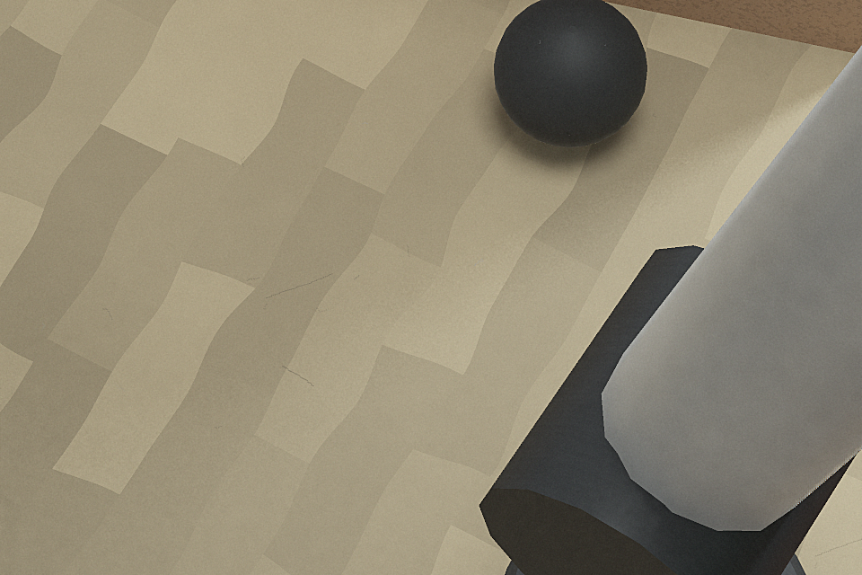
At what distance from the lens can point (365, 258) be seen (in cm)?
101.6

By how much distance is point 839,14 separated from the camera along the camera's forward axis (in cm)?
103.2

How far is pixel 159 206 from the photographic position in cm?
102.7

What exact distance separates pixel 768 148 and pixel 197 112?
0.219 m

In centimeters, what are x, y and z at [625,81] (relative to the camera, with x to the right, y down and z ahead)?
(7.2, -7.6, 99.6)

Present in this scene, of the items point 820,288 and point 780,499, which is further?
point 780,499

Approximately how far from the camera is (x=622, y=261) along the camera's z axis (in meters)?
1.013

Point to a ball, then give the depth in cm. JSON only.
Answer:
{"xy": [570, 71], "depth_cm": 98.9}

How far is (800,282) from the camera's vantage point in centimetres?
59.5

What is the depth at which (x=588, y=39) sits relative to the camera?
991 millimetres

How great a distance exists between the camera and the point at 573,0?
1003 mm

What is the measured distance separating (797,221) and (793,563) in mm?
354

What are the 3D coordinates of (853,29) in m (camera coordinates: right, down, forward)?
(0.162, -0.099, 1.038)

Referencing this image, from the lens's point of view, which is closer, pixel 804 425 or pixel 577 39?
pixel 804 425

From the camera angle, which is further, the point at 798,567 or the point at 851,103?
the point at 798,567

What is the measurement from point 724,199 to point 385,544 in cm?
18.8

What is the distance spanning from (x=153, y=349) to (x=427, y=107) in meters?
0.144

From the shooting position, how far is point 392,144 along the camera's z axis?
1.038m
